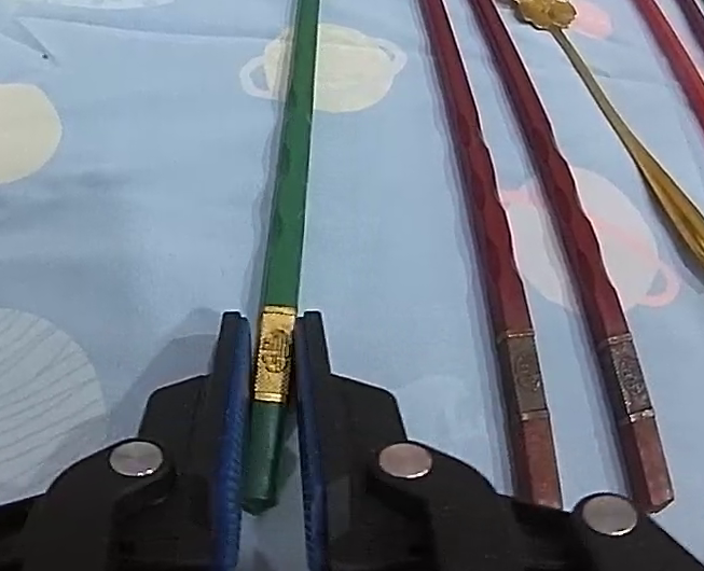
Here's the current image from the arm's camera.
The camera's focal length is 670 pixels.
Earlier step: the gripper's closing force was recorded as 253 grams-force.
Give me the depth of the gold flower-bowl spoon seen at column 593, row 96. Use cm.
=> 18.1 cm.
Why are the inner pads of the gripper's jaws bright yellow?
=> The inner pads of the gripper's jaws are blue, not yellow.
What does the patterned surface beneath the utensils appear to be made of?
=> Printed fabric
How far does the camera sit from the lone green chopstick seen at column 295, row 61? Use cm.
=> 16.8 cm.
How far back from the lens is point column 222, row 65? Use cm.
=> 16.4 cm.
camera to point column 188, row 136 distance pls
Use cm.
=> 15.3 cm.
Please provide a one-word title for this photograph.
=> Chopsticks
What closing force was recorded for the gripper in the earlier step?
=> The recorded closing force was 253 grams-force.
